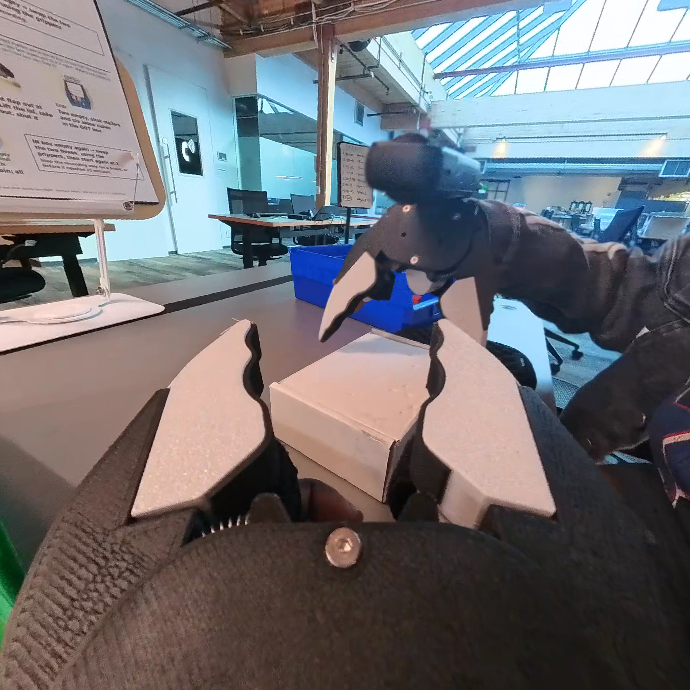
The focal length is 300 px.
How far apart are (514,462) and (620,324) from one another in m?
0.314

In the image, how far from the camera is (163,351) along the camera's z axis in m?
0.377

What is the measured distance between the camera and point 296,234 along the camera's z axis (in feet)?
8.939

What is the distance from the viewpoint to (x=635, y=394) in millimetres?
260

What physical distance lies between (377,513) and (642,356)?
265mm

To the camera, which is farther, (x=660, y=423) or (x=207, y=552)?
(x=660, y=423)

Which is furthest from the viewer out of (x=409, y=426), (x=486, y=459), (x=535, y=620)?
(x=409, y=426)

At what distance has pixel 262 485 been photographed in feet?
0.239

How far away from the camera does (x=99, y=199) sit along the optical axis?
424 millimetres

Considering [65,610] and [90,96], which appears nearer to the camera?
[65,610]

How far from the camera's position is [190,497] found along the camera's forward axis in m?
0.061

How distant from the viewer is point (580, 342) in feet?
7.941

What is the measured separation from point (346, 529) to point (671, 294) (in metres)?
0.357

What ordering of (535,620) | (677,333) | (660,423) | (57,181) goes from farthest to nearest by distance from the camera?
(57,181), (677,333), (660,423), (535,620)

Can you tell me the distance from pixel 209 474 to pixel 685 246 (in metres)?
0.391

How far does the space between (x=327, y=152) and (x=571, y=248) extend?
5021mm

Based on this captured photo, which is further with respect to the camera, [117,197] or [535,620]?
[117,197]

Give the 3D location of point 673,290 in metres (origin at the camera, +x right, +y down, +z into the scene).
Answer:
(0.284, -0.047, 0.256)

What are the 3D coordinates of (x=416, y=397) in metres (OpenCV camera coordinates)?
(0.054, 0.040, 0.227)

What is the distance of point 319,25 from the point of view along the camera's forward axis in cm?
387.6

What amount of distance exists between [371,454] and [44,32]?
0.637 metres

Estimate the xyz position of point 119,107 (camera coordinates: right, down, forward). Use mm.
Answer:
(-337, -353, 443)

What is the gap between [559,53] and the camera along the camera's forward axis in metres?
4.659
